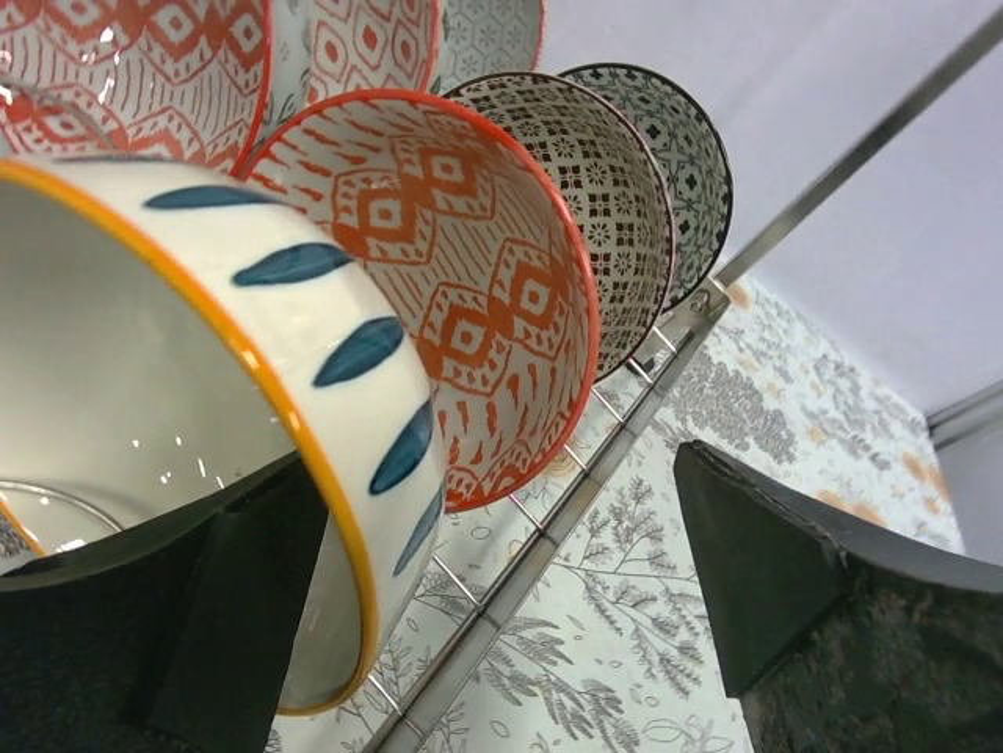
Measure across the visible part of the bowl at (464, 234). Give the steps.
Actual size ≈ 10.7 cm
Edge pixels: (346, 94), (560, 447)
Apparent size = √((560 − 346)² + (447 − 94)²) = 413 px
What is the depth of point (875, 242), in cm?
55.2
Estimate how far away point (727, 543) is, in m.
0.118
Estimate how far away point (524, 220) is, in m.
0.177
